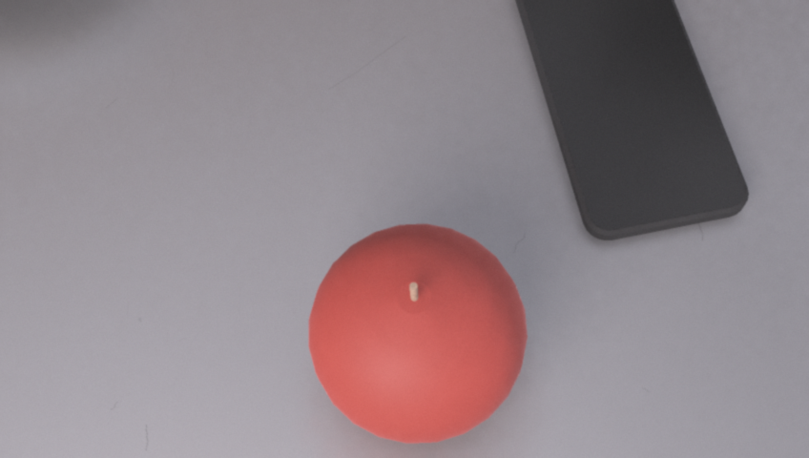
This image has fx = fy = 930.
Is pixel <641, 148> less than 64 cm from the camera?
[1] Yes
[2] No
1
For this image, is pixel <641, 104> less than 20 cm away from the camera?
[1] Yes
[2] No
2
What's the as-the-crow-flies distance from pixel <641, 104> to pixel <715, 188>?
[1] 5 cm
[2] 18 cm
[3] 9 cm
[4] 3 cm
1
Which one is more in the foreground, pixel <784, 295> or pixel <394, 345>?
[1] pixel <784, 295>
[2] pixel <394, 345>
2
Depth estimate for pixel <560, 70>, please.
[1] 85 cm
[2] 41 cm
2
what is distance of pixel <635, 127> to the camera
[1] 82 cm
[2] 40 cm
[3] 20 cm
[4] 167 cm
2
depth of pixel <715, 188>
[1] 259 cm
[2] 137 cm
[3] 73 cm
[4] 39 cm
4
